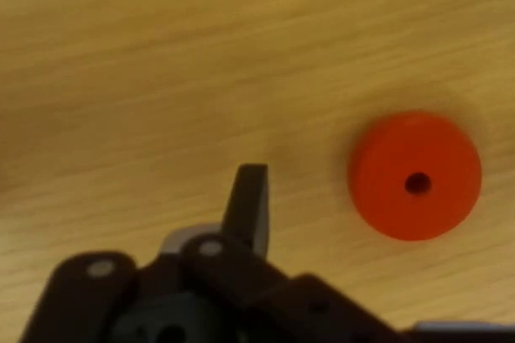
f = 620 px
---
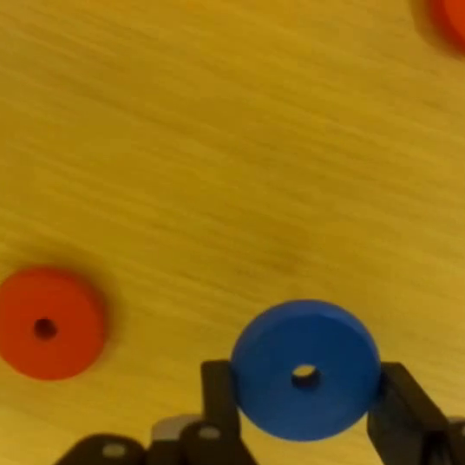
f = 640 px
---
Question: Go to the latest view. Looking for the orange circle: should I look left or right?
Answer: left

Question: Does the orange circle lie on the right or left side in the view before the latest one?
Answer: right

